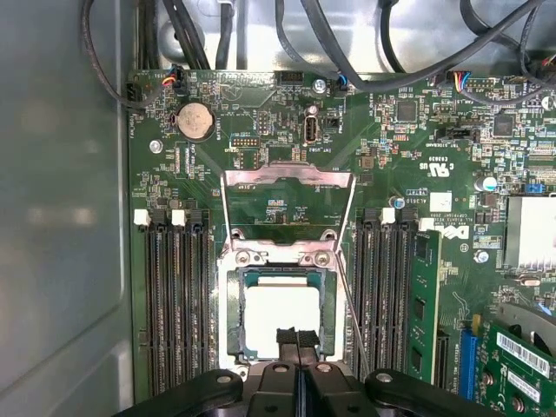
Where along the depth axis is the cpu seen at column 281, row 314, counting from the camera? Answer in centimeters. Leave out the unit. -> 20.0
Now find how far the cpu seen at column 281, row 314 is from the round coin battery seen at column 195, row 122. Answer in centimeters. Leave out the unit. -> 12.1
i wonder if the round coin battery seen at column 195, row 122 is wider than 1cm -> yes
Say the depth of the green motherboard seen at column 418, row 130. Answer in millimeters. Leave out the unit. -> 203
